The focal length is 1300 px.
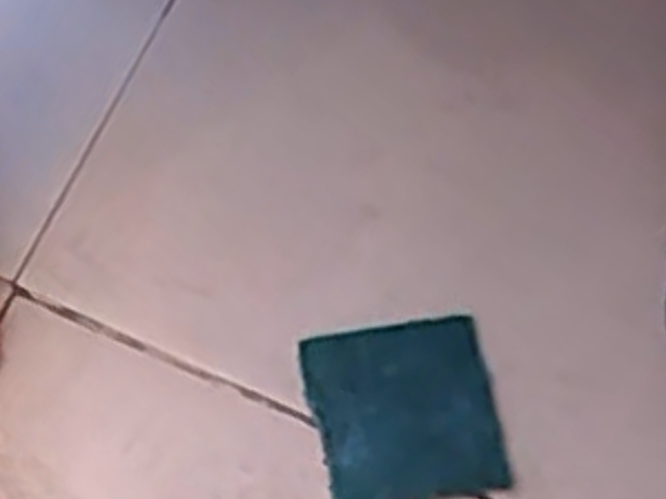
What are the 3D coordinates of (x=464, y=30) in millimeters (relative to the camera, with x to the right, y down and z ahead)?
(61, -103, 613)

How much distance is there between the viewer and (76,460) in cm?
52.7

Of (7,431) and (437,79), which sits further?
(437,79)

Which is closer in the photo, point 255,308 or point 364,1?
point 255,308

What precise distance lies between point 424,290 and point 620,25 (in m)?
0.158

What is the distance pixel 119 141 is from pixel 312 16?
11.1 cm

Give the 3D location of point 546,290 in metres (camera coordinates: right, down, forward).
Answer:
(0.092, 0.018, 0.570)

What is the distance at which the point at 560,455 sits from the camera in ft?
1.785

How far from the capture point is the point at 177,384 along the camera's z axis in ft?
1.781

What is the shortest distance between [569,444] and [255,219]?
0.165 m

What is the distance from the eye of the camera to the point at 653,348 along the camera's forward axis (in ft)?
1.858

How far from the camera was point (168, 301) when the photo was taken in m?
0.560

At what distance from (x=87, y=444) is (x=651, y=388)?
0.238m

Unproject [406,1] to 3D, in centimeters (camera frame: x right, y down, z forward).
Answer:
(3.5, -11.8, 61.9)

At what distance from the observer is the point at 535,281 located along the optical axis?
0.571m

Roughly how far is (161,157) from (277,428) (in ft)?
0.447

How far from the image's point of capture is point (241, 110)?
595 mm

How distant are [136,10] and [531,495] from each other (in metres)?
0.283

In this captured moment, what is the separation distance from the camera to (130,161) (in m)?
0.580

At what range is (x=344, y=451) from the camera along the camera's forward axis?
0.532m
